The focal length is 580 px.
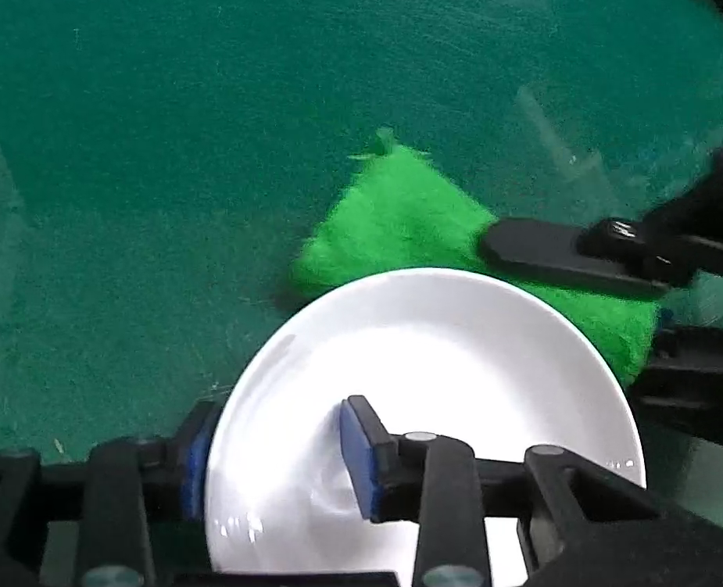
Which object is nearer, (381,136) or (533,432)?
(533,432)

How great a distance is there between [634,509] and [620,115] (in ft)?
0.846

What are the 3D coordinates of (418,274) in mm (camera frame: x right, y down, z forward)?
(15, -5, 147)

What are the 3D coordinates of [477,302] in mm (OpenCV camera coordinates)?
(31, 2, 153)

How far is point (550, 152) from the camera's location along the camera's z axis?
255 mm

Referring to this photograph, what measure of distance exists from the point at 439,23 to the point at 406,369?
0.656 ft

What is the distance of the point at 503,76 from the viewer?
0.882 ft

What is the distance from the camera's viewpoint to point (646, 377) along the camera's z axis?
0.165 metres

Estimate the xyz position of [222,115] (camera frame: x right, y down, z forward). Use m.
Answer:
(-0.055, -0.072, 0.221)

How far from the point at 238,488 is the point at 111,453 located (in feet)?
0.149

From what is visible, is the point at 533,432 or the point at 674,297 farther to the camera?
the point at 674,297

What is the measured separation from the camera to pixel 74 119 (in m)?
0.206

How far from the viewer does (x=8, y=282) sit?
17.5 cm

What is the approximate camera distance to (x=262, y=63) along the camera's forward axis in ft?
0.777

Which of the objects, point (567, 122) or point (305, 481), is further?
point (567, 122)

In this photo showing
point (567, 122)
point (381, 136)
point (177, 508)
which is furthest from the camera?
point (567, 122)

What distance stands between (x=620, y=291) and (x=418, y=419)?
0.066 metres

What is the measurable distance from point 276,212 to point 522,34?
182mm

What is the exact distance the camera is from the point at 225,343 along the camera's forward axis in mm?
186

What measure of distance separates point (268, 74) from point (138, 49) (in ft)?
0.196

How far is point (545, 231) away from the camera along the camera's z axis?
157 mm

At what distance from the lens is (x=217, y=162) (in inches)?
8.35

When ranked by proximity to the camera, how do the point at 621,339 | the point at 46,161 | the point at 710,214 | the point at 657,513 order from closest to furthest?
the point at 657,513, the point at 710,214, the point at 621,339, the point at 46,161
